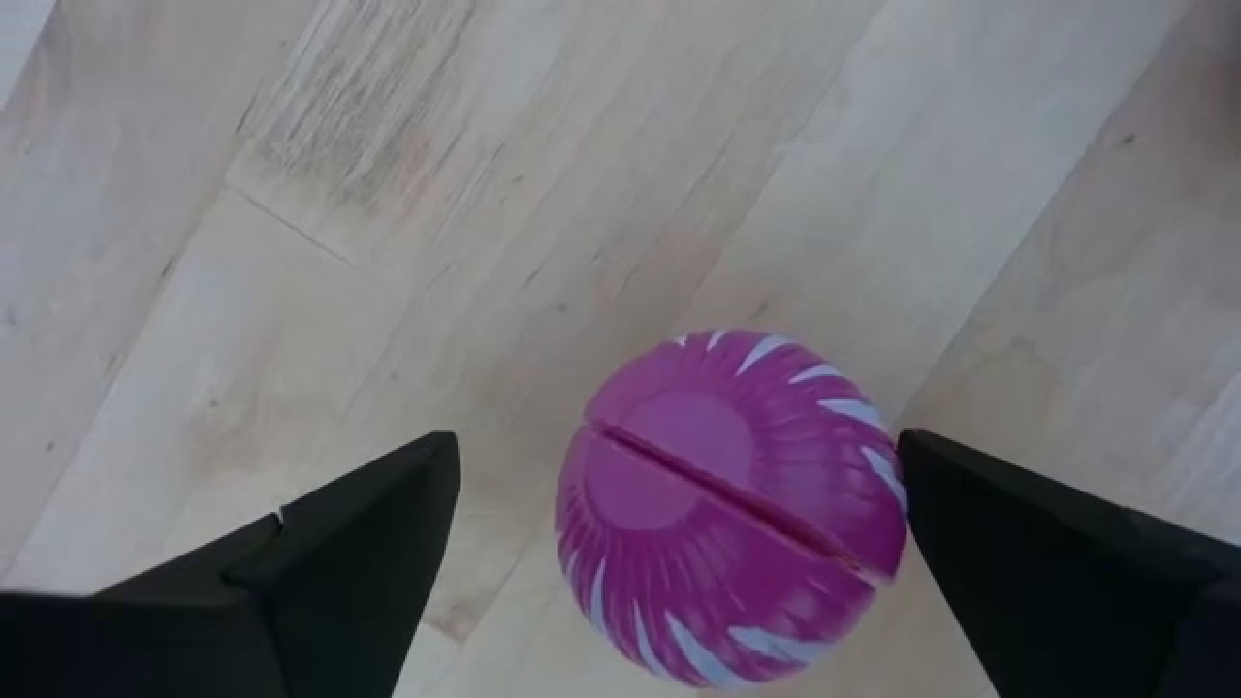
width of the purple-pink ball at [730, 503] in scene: 0.05m
